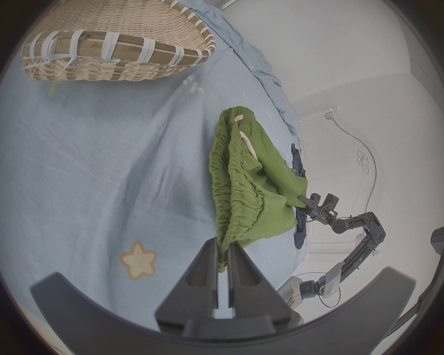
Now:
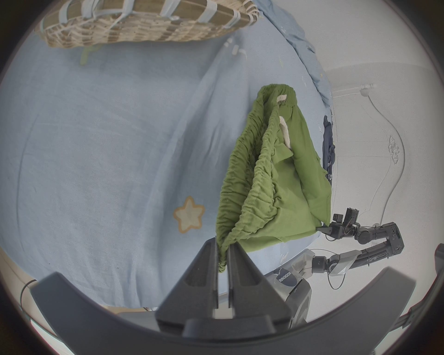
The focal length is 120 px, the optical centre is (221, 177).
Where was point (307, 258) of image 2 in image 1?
[294, 286]
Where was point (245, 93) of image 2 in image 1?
[201, 131]
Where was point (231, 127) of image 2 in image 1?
[184, 166]
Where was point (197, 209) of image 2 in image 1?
[148, 255]
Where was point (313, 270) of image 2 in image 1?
[302, 296]
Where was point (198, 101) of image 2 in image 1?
[147, 142]
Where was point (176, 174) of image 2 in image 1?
[122, 219]
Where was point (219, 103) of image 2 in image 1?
[171, 143]
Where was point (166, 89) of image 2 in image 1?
[116, 130]
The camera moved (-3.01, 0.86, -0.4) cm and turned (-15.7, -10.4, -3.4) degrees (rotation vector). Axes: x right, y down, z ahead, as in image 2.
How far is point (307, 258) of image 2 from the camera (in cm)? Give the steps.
Same point in image 1: (294, 286)
Lens distortion: too large to triangulate
Estimated depth ~ 40.8 cm
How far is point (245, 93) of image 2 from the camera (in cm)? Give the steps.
Same point in image 1: (201, 131)
Lens distortion: too large to triangulate
Estimated depth ~ 15.5 cm
